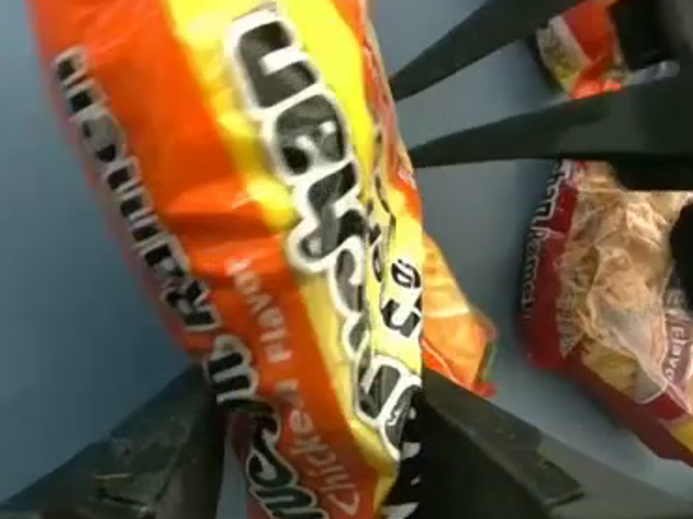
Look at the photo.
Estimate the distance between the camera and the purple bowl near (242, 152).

not found

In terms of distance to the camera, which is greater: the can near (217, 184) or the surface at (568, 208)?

not in this picture

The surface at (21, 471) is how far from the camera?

10.7 centimetres

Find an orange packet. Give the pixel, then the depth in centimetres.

(266, 254), 6.8 centimetres

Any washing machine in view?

no

